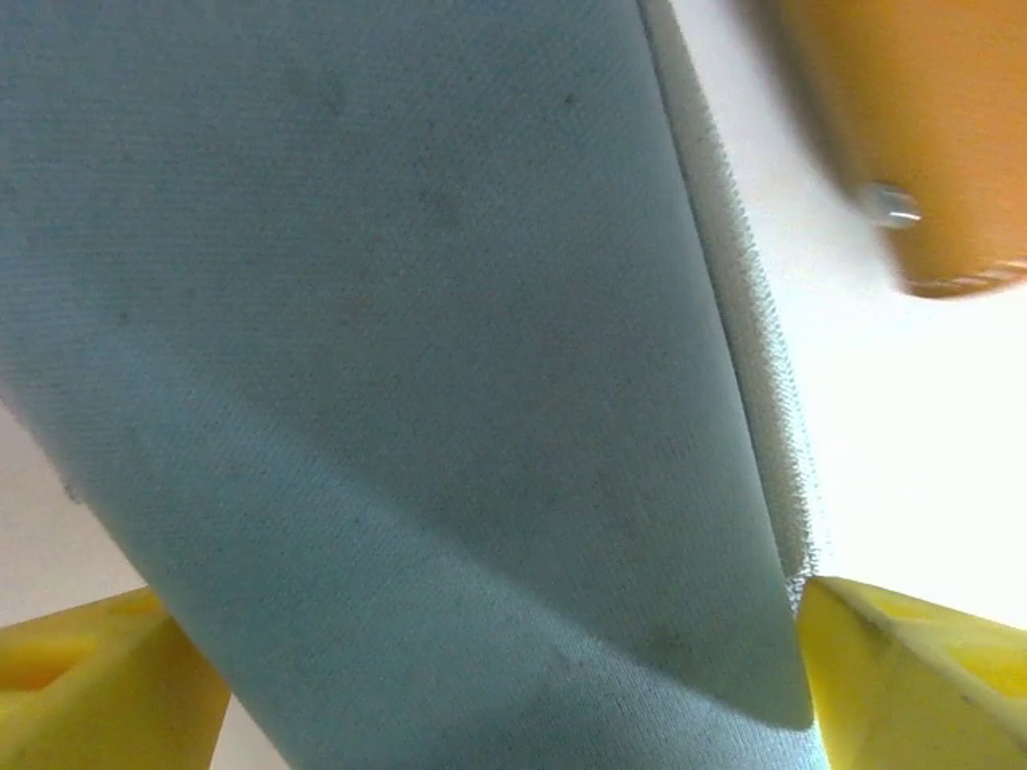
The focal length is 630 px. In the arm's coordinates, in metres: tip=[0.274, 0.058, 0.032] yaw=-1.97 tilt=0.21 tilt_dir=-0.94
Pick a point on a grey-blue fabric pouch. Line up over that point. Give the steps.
Grey-blue fabric pouch: at (435, 369)
Going straight down, the gripper lands at: (519, 610)
Error right in the image: about -0.011 m
Error up in the image: about 0.041 m
Image right, in the arm's axes = (cos(yaw), sin(yaw)) = (cos(-1.97), sin(-1.97)) = (-0.389, -0.921)
Image up, in the arm's axes = (-sin(yaw), cos(yaw)) = (0.921, -0.389)
Move = error right * image right + error up * image up = -0.011 * (-0.389, -0.921) + 0.041 * (0.921, -0.389) = (0.042, -0.006) m
Goal = tip + move = (0.274, 0.058) + (0.042, -0.006) = (0.316, 0.052) m
Distance to move = sqrt(0.042^2 + (-0.006)^2) = 0.042 m
Lined up already (within 0.02 m)? 0.042 >= 0.02, so no
